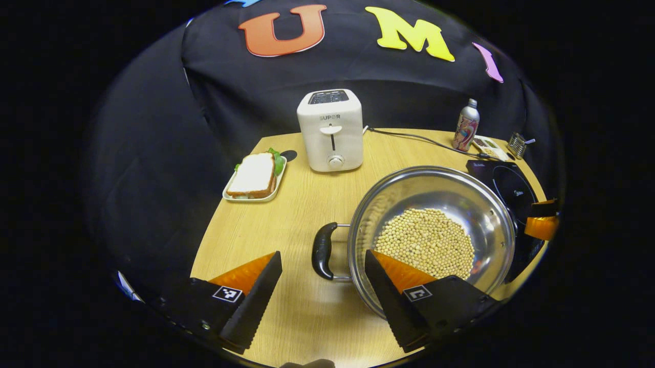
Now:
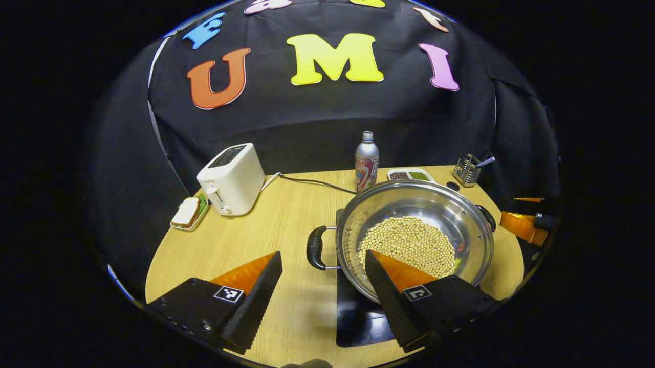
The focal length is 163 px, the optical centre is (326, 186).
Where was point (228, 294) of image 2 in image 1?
on the gripper
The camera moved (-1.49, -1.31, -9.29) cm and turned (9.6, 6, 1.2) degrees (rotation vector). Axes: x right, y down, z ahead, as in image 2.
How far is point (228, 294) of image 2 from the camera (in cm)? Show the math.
Same point in image 1: it moves with the camera, so can't triangulate
Estimated depth ≈ 5.7 cm
